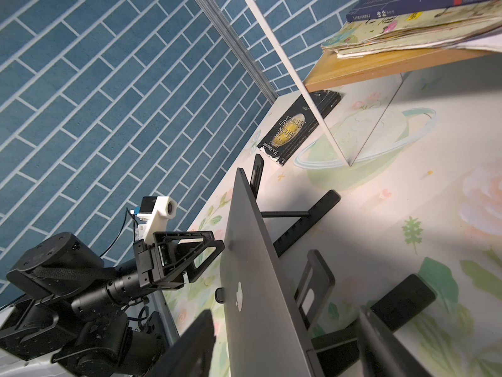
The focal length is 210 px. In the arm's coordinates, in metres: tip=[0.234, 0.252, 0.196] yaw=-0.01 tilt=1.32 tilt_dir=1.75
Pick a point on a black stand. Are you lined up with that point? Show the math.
Black stand: pixel (301, 224)
Spot straight below the gripper: (396, 376)
Offset right in the image ≈ -0.086 m
Offset up in the image ≈ 0.205 m
Image right, in the arm's axes = (cos(yaw), sin(yaw)) = (cos(-0.01), sin(-0.01)) = (1.000, -0.010)
Image up, in the arm's axes = (-sin(yaw), cos(yaw)) = (0.010, 1.000)
Move = offset right × image right + offset up × image up = -0.086 × (1.000, -0.010) + 0.205 × (0.010, 1.000) = (-0.084, 0.206) m
New position = tip + move = (0.234, 0.252) + (-0.084, 0.206) = (0.150, 0.458) m
Length of the move = √((-0.084)² + 0.206²) = 0.222 m
Lined up (within 0.02 m)? 0.222 ≥ 0.02, so no
